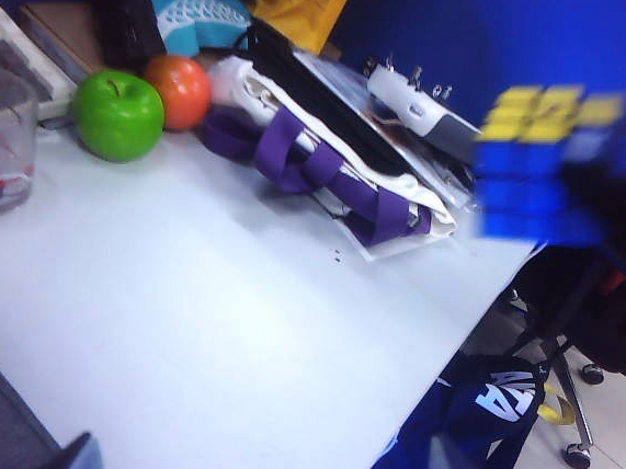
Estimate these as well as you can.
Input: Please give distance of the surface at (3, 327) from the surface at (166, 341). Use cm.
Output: roughly 10.6 cm
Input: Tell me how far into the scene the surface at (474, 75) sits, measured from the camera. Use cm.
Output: roughly 71.6 cm
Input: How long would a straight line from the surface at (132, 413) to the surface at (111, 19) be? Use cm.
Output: roughly 42.4 cm
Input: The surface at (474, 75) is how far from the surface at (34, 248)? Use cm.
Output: roughly 60.3 cm
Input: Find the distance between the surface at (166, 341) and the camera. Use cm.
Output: roughly 37.4 cm
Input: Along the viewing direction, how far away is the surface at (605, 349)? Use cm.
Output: roughly 114.2 cm
